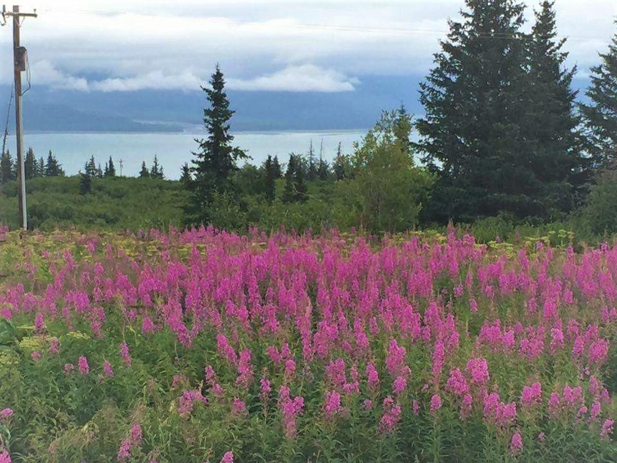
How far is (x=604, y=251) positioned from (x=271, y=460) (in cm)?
700

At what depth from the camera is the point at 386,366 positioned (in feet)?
15.5

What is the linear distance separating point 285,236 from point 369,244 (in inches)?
52.4

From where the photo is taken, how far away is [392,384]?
4.66m

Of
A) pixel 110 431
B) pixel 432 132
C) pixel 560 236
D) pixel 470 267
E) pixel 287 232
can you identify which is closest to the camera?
pixel 110 431

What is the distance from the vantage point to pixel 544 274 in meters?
7.21

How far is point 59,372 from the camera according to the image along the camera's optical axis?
4.90 metres

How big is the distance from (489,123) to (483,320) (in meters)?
23.7

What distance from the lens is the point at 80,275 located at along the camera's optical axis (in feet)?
24.5

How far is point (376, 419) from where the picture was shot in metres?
4.40

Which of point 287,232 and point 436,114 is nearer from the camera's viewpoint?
point 287,232

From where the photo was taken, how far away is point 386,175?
16.8 meters

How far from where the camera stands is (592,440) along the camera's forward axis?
4.16 m

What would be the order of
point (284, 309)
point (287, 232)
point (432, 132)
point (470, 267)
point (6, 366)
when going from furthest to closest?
point (432, 132), point (287, 232), point (470, 267), point (284, 309), point (6, 366)

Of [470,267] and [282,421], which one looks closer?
[282,421]

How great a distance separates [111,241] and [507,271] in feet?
19.6

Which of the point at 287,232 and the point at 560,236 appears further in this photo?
the point at 287,232

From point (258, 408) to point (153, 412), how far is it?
2.62 ft

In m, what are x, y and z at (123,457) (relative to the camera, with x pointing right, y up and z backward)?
(-1.04, -1.28, -3.83)

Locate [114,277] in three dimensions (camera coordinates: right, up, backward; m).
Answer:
(-2.12, -0.50, -7.42)

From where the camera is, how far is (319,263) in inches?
304

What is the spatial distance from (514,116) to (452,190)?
175 inches

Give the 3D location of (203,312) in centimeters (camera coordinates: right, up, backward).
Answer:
(-89, -69, -578)
